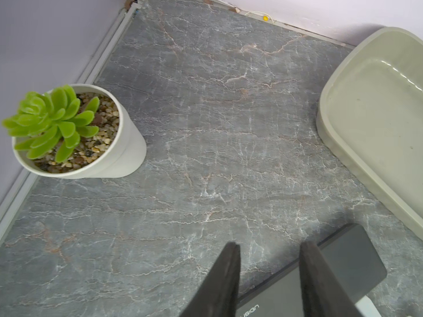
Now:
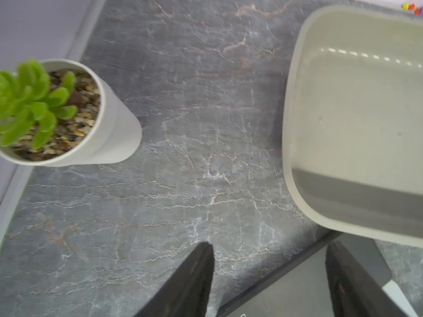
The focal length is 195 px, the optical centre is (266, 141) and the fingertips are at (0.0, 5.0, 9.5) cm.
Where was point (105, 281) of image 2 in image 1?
[97, 294]
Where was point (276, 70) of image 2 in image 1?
[272, 102]
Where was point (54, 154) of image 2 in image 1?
[70, 167]
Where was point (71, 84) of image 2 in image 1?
[96, 107]
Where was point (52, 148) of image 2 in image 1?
[69, 162]
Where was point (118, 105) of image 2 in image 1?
[131, 125]
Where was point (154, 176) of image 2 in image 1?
[154, 192]
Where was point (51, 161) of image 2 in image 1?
[70, 173]
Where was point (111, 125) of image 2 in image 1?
[125, 143]
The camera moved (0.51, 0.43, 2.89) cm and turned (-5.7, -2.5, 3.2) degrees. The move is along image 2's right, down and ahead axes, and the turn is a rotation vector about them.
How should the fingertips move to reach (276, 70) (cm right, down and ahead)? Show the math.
Same point in image 1: (272, 102)
Lens distortion: small, but non-square pixels can throw off triangulation
Estimated depth ≈ 29.4 cm
Right of the camera ≈ 1.6 cm
Down from the camera ≈ -10.1 cm
From the fingertips = (right, down, depth) − fingertips = (1.6, -10.1, 29.4) − (0.0, 5.0, 9.5) = (1.6, -15.1, 19.9) cm
Between the fingers? no
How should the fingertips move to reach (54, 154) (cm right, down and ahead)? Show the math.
Same point in image 1: (70, 167)
Lens distortion: small
Without the rotation = (70, 167) rotated by (5.7, 2.5, -3.2) degrees = (89, 157)
Shift in x = 89 − 54 = 35 px
Pixels from centre = 89 − 266 = -177 px
Depth = (focal length × move right − pixels from centre × move ahead) / shift = (195 × 0.51 − (-177) × 2.89) / 35 = (99.45 − (-511.53)) / 35 = 610.98 / 35 = 17.5 cm
Right of the camera ≈ -19.2 cm
Down from the camera ≈ 1.1 cm
From the fingertips = (right, down, depth) − fingertips = (-19.2, 1.1, 17.5) − (0.0, 5.0, 9.5) = (-19.2, -3.9, 8.0) cm
Between the fingers? no
